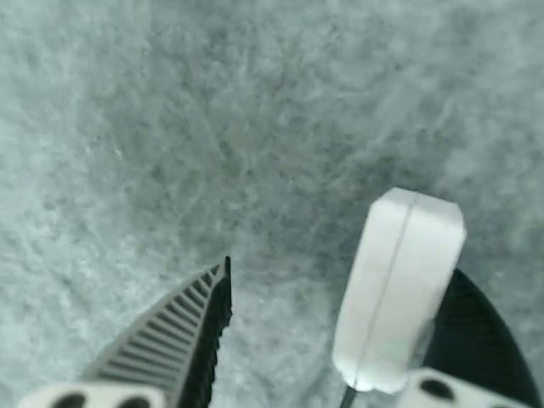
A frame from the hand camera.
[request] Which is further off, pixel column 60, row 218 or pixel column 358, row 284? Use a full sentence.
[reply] Between pixel column 60, row 218 and pixel column 358, row 284, the greater distance from the camera belongs to pixel column 60, row 218.
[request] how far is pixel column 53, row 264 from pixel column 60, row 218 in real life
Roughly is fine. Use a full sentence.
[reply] Between pixel column 60, row 218 and pixel column 53, row 264, the distance is 2 centimeters.
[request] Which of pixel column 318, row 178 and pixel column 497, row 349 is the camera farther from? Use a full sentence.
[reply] Comparing pixel column 497, row 349 and pixel column 318, row 178, the more distant object is pixel column 318, row 178.
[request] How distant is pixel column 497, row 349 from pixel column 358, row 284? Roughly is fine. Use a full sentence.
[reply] A straight line from pixel column 358, row 284 to pixel column 497, row 349 would be 4 centimeters long.
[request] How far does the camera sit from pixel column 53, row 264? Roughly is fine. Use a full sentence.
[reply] Relative to the camera, pixel column 53, row 264 sits at a depth of 15 centimeters.
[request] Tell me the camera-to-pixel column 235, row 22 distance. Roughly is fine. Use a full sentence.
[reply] Measured from the camera, pixel column 235, row 22 is 11 centimeters away.
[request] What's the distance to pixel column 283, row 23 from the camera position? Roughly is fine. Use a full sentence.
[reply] The z-distance from the camera to pixel column 283, row 23 is 11 centimeters.
